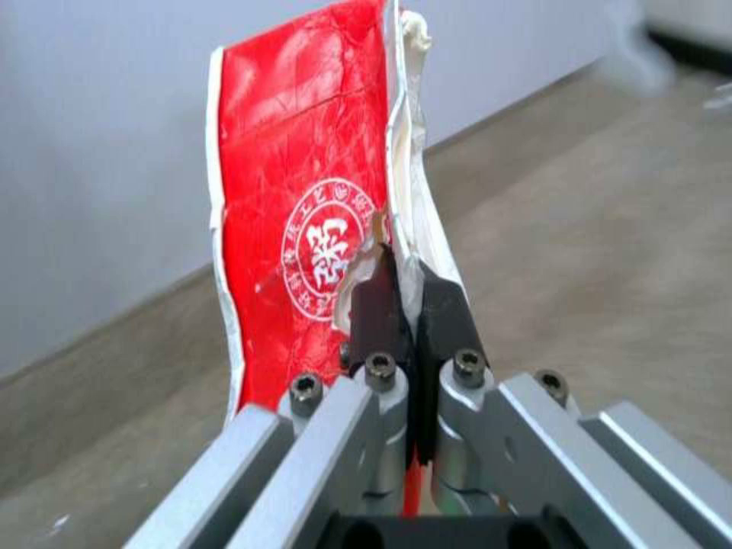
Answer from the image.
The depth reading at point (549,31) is 73.1 cm.
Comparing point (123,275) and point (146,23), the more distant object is point (123,275).
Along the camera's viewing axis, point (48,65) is 37.8 cm out.
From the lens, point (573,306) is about 46.6 cm away.
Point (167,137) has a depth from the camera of 46.1 cm.
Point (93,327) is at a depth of 51.8 cm.
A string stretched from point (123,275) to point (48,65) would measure 20.5 cm.
